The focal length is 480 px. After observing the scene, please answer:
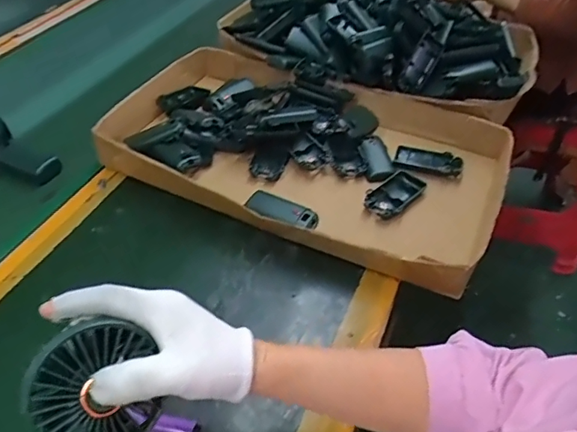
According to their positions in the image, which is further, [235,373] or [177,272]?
[177,272]

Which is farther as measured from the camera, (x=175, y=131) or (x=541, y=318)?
(x=541, y=318)

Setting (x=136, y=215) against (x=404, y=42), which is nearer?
(x=136, y=215)

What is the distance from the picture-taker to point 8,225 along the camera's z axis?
611 millimetres

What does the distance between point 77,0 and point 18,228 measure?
27.39 inches

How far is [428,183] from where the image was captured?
670 mm

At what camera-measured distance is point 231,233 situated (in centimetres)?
60.8

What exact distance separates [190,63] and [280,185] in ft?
0.935

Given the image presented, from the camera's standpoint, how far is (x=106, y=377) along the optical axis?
0.295 meters

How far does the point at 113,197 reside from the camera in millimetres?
638

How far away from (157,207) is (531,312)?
3.804ft

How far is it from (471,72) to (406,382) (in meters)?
0.516

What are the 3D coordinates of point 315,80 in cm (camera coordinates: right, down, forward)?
(4.2, -21.3, 75.6)

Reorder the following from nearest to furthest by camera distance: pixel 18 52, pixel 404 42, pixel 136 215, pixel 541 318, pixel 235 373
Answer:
pixel 235 373 → pixel 136 215 → pixel 404 42 → pixel 18 52 → pixel 541 318

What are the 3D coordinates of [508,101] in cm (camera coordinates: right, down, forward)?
(31.8, -16.5, 69.3)

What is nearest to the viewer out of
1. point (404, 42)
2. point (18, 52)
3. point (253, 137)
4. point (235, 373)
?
point (235, 373)

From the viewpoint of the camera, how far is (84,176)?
66.9 centimetres

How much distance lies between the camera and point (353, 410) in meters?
0.379

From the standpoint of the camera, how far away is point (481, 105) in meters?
0.701

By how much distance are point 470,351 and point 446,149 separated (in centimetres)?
39.4

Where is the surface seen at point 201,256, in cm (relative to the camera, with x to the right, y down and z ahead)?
(-10.5, 4.9, 58.1)

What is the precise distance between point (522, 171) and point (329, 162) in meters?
0.962

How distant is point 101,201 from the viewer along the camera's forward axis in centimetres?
62.7
